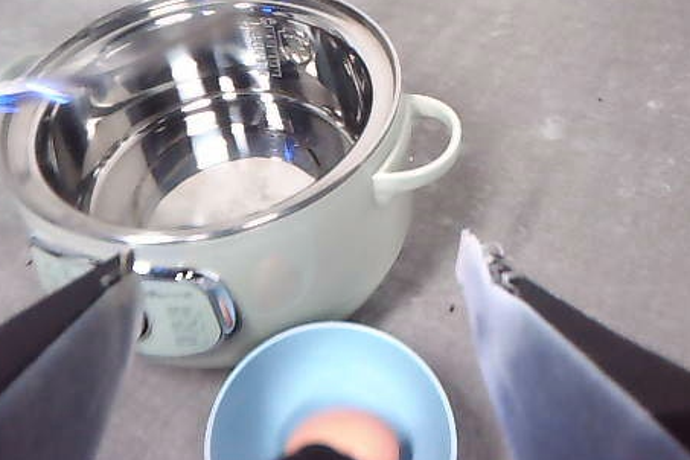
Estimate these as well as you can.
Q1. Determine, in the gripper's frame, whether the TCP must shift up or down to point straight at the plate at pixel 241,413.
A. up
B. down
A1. B.

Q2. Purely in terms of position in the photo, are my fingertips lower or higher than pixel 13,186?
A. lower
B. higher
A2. A.

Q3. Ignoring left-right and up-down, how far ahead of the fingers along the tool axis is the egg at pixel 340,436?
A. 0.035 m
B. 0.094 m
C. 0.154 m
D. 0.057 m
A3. C.

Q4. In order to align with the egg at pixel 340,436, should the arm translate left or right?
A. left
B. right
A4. B.

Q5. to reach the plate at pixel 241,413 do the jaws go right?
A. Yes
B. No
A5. B.

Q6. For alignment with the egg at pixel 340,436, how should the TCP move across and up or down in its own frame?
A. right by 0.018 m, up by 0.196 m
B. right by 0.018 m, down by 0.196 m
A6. B.

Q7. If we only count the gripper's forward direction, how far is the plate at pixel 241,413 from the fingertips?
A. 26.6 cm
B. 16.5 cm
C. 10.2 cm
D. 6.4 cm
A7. B.

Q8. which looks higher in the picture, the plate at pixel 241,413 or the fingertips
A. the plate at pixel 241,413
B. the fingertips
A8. B.

